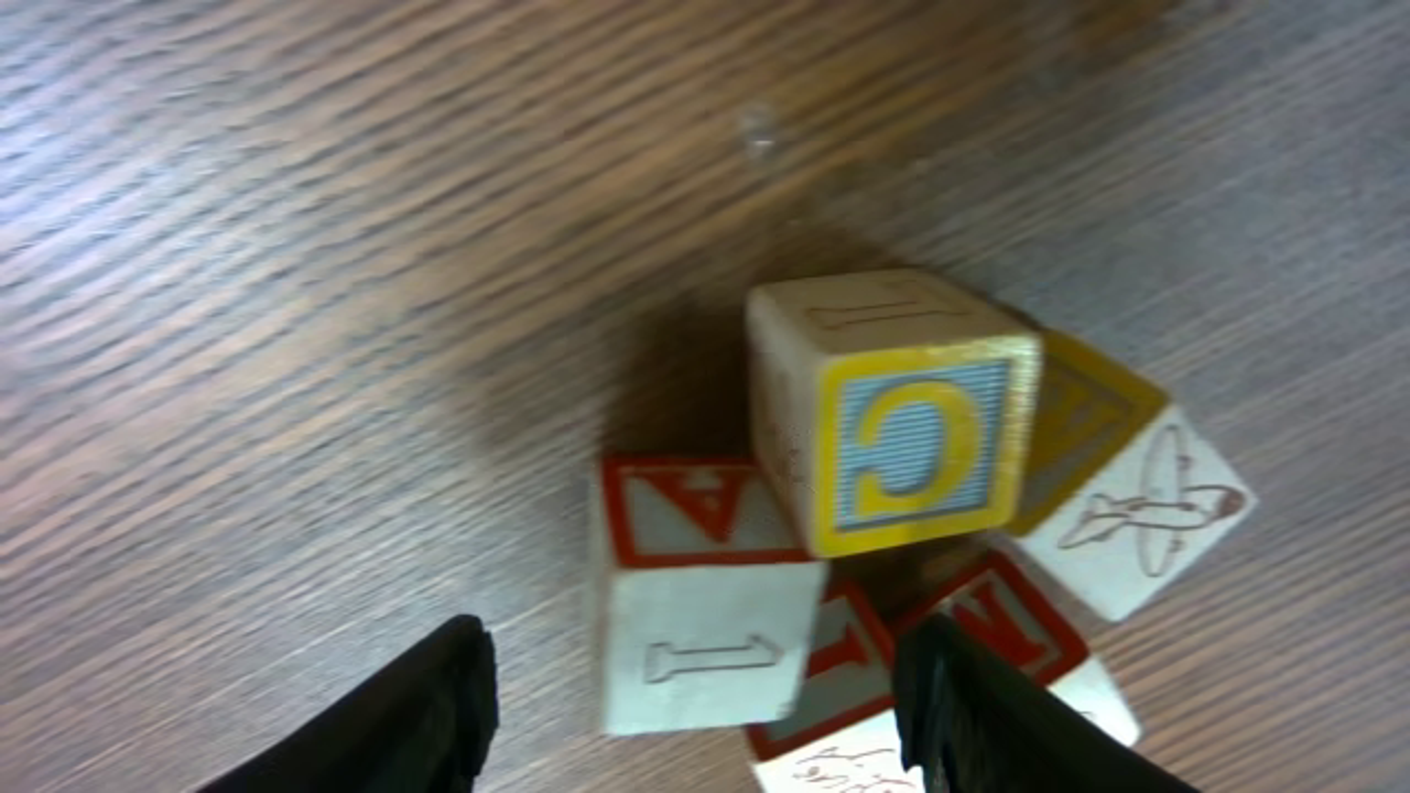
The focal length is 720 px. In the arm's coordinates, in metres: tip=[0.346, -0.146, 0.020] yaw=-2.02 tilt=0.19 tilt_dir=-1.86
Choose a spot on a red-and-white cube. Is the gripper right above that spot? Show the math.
Red-and-white cube: pixel (708, 576)
Where the gripper would land: (699, 644)
Error right in the image ~ 0.001 m
Error up in the image ~ 0.012 m
Image right, in the arm's axes = (cos(yaw), sin(yaw)) = (cos(-2.02), sin(-2.02)) = (-0.434, -0.901)
Image up, in the arm's axes = (-sin(yaw), cos(yaw)) = (0.901, -0.434)
Move = error right * image right + error up * image up = 0.001 * (-0.434, -0.901) + 0.012 * (0.901, -0.434) = (0.010, -0.006) m
Goal = tip + move = (0.346, -0.146) + (0.010, -0.006) = (0.356, -0.152) m
Length of the move = sqrt(0.010**2 + (-0.006)**2) = 0.012 m
Lined up (within 0.02 m)? 0.012 < 0.02, so yes
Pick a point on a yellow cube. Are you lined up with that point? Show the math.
Yellow cube: pixel (893, 377)
Where the gripper would land: (699, 644)
Error right in the image ~ 0.022 m
Error up in the image ~ 0.039 m
Image right, in the arm's axes = (cos(yaw), sin(yaw)) = (cos(-2.02), sin(-2.02)) = (-0.434, -0.901)
Image up, in the arm's axes = (-sin(yaw), cos(yaw)) = (0.901, -0.434)
Move = error right * image right + error up * image up = 0.022 * (-0.434, -0.901) + 0.039 * (0.901, -0.434) = (0.026, -0.037) m
Goal = tip + move = (0.346, -0.146) + (0.026, -0.037) = (0.372, -0.183) m
Length of the move = sqrt(0.026**2 + (-0.037)**2) = 0.045 m
Lined up (within 0.02 m)? 0.045 >= 0.02, so no
